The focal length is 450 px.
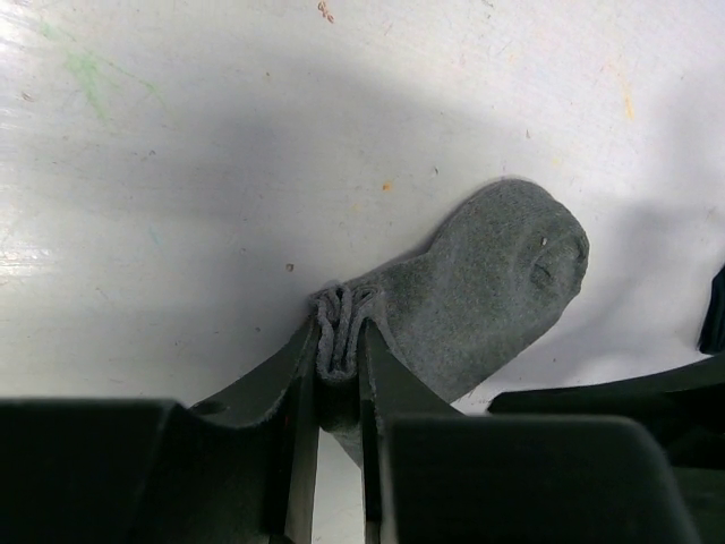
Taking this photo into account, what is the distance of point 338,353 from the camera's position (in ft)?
0.471

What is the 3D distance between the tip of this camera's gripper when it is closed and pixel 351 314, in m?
0.008

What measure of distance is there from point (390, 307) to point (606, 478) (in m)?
0.138

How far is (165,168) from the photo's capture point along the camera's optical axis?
116mm

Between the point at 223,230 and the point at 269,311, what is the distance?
0.102ft

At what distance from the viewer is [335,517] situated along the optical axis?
195 millimetres

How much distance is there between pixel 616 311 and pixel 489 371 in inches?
4.47

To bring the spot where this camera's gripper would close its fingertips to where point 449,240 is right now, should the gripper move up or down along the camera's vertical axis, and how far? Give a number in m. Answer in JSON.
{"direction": "up", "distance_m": 0.031}

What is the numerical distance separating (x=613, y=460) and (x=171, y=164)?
0.383 ft

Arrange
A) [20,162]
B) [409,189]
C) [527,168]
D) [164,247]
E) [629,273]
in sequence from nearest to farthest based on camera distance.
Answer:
1. [20,162]
2. [164,247]
3. [409,189]
4. [527,168]
5. [629,273]

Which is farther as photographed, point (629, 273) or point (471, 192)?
point (629, 273)

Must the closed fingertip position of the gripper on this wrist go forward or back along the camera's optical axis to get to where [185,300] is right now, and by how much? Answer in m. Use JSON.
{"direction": "back", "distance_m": 0.020}

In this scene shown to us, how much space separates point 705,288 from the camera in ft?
1.075

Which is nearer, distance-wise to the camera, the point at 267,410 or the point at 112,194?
the point at 267,410

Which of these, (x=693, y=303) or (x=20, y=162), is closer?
(x=20, y=162)

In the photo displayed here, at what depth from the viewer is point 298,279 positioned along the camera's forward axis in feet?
0.483

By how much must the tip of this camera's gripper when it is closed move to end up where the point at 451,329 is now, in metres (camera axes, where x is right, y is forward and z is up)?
(0.044, 0.038, -0.005)

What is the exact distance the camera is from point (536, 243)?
0.199 meters

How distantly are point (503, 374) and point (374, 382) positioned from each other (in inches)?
6.16

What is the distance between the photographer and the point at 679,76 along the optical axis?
22.3 cm

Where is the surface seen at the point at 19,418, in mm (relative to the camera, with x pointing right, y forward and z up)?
(-26, 33, -11)

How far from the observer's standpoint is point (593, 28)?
18.0cm

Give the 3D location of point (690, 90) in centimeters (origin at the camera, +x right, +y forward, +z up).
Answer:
(17.4, 23.2, 9.8)

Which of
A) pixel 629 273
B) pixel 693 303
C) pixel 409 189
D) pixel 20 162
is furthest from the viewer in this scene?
pixel 693 303

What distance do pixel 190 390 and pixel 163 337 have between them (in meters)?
0.021

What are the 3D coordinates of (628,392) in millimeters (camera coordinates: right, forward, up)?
(108, 177, -48)

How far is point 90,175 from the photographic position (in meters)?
0.108
